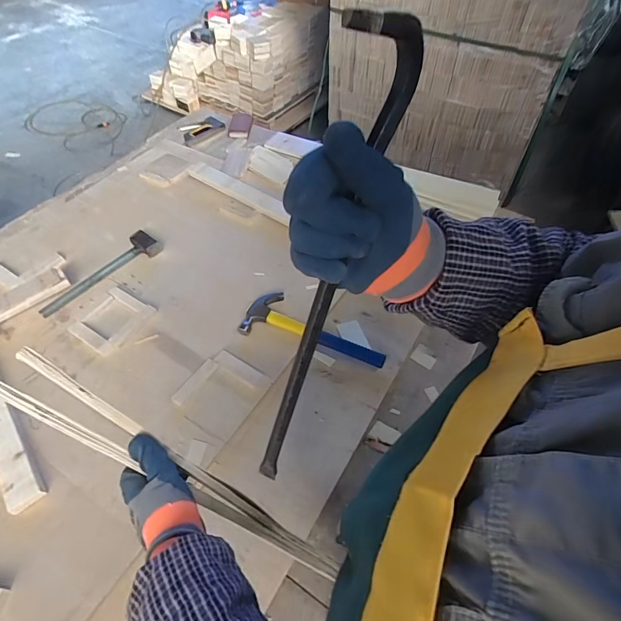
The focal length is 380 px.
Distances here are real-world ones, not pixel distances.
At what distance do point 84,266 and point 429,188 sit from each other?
0.968m

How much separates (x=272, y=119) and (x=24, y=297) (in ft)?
6.757

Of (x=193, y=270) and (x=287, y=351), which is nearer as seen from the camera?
(x=287, y=351)

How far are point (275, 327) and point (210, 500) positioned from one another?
444 millimetres

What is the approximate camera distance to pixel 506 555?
6.57 inches

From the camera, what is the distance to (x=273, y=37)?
2156mm

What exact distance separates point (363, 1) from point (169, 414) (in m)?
1.906

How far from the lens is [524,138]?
164.1cm

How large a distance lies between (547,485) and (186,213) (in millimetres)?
1096

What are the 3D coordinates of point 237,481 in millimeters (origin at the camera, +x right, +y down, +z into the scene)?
(-133, 310, 692)

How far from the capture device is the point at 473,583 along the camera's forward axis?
17.0 cm

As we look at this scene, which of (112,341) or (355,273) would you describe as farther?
(112,341)

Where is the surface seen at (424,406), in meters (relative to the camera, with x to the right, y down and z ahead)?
(0.236, 0.199, 0.798)

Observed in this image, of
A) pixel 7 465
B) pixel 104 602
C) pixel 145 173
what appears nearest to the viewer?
pixel 104 602

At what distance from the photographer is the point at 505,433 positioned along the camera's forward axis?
0.698 feet

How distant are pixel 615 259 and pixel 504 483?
202mm

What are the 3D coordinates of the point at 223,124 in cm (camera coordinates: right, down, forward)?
(-32.9, -70.4, 146.5)

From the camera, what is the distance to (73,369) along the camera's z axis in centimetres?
80.1

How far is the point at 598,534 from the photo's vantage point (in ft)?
0.474

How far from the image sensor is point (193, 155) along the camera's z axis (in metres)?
1.336

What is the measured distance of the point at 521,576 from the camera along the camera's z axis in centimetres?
16.1

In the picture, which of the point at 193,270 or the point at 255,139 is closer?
the point at 193,270

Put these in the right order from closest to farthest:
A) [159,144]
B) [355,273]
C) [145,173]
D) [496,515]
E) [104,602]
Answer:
[496,515], [355,273], [104,602], [145,173], [159,144]
